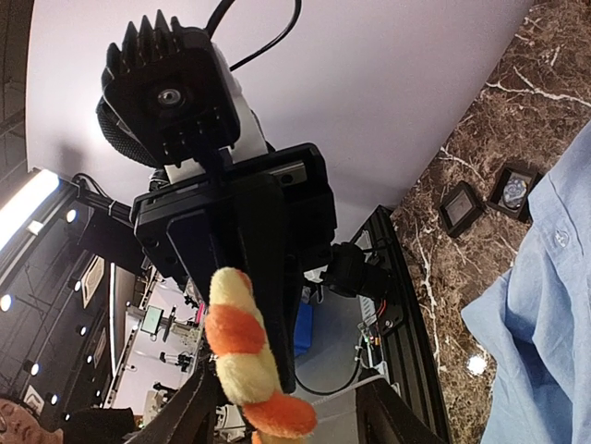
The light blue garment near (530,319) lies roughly 26.1 cm from the fingertips.
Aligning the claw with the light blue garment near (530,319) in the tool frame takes 22.4 cm right and 8.9 cm down.
